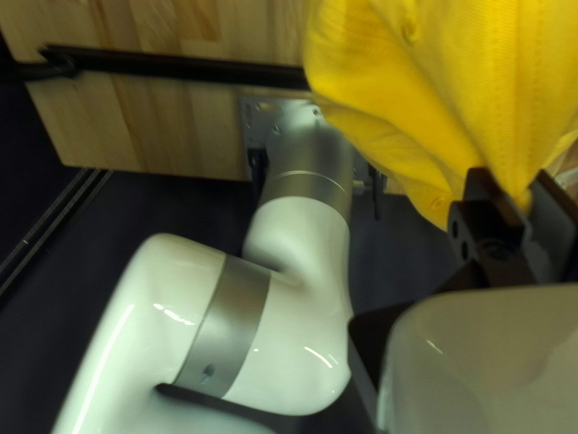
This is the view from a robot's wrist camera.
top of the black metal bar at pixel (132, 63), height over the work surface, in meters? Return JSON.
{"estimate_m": 0.017}
